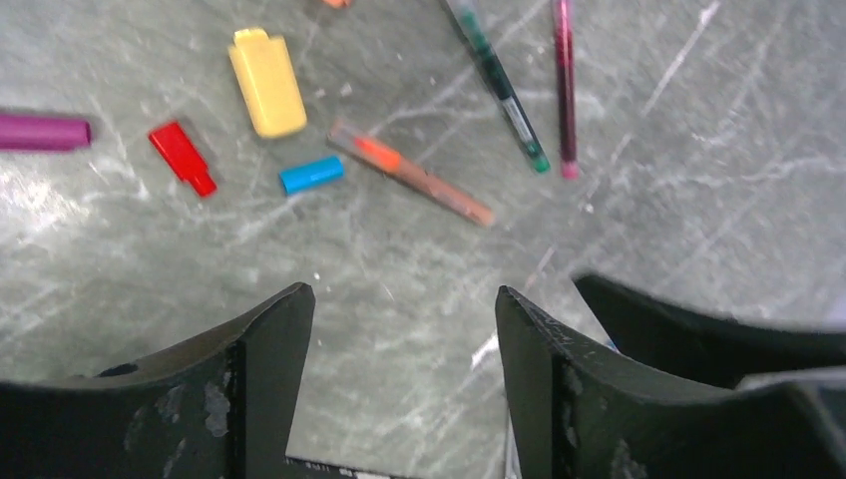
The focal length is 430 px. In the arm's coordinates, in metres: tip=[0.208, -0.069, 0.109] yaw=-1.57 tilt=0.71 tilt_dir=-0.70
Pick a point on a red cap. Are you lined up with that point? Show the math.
Red cap: pixel (169, 139)
Spot straight below the gripper: (319, 215)
Gap right in the image ~ -0.064 m
Gap up in the image ~ 0.045 m
Image right, in the arm's axes = (cos(yaw), sin(yaw)) = (cos(-1.57), sin(-1.57)) = (0.001, -1.000)
Image up, in the arm's axes = (-sin(yaw), cos(yaw)) = (1.000, 0.001)
Move = gap right * image right + gap up * image up = -0.064 * (0.001, -1.000) + 0.045 * (1.000, 0.001) = (0.045, 0.064) m
Target = tip + move = (0.208, -0.069) + (0.045, 0.064) = (0.253, -0.005) m
Length of the move = sqrt(0.045**2 + 0.064**2) = 0.078 m
Lined up (within 0.02 m)? 0.078 >= 0.02, so no
